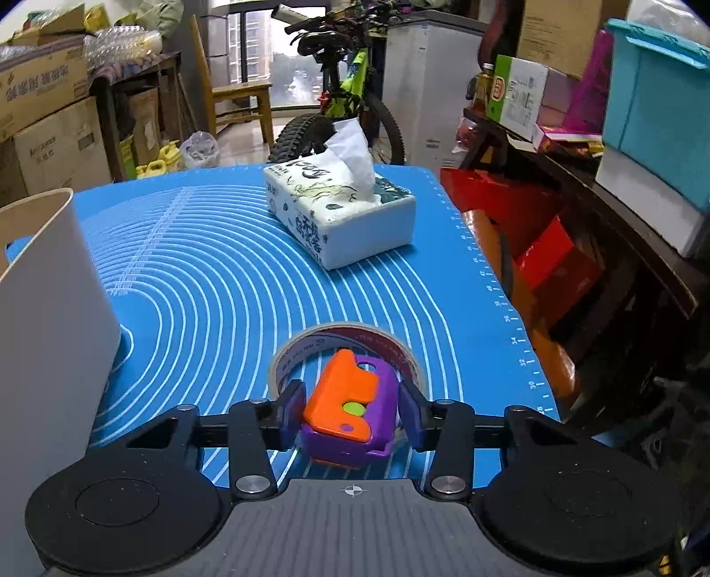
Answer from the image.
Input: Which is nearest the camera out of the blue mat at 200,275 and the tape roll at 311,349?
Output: Of the blue mat at 200,275 and the tape roll at 311,349, the camera is closer to the tape roll.
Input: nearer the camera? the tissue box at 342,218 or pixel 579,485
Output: The nearer to the camera, of the tissue box at 342,218 and pixel 579,485, is pixel 579,485.
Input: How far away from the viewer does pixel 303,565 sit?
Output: The distance from the camera to pixel 303,565 is 0.038 metres.
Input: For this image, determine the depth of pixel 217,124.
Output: Pixel 217,124 has a depth from the camera of 1.501 metres.
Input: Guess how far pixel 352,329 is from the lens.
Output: Pixel 352,329 is at a depth of 0.201 metres.
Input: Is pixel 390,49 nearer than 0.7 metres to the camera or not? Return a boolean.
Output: False
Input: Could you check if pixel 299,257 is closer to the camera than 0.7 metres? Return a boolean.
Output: True
